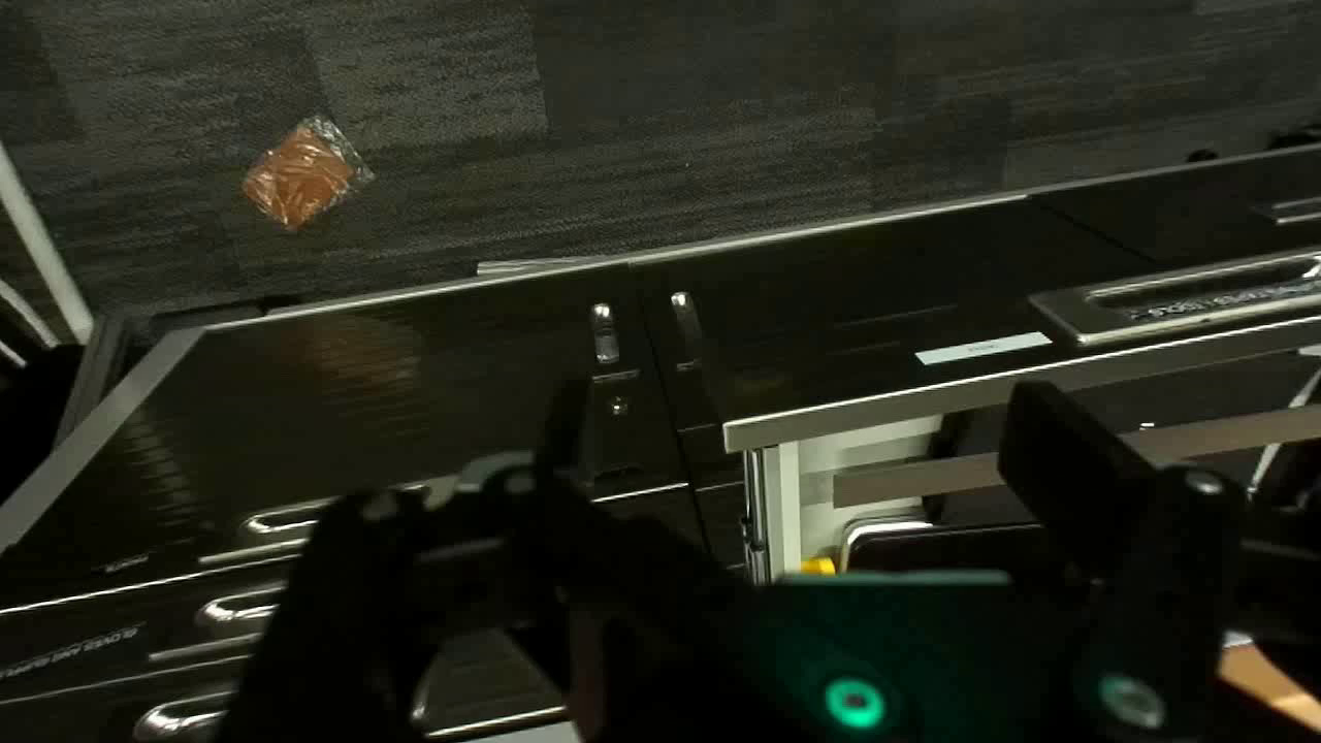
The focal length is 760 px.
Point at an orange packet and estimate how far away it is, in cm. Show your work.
Location: (305, 174)
Opposite edges: (259, 208), (349, 140)
Size in the image = √((349 − 259)² + (208 − 140)²) = 113 px
True size ≈ 18.6 cm
Depth = focal length × true size / size in the image = 760 × 18.6 / 113 = 125.1 cm
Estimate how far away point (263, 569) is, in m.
0.607
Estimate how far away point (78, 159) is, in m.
1.146
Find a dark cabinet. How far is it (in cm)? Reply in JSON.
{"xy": [465, 383], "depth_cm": 85.8}
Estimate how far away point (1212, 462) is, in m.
0.504
